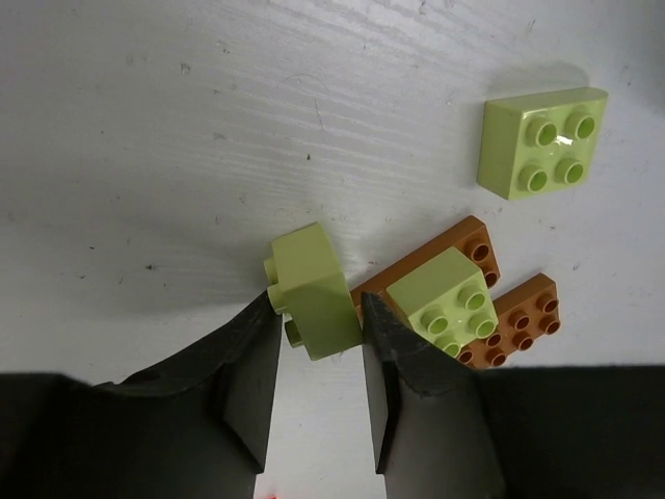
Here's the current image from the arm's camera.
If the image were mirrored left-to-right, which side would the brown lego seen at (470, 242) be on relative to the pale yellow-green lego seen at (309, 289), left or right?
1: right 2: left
2
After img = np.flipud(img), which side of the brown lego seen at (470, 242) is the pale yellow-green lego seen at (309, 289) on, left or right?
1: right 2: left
2
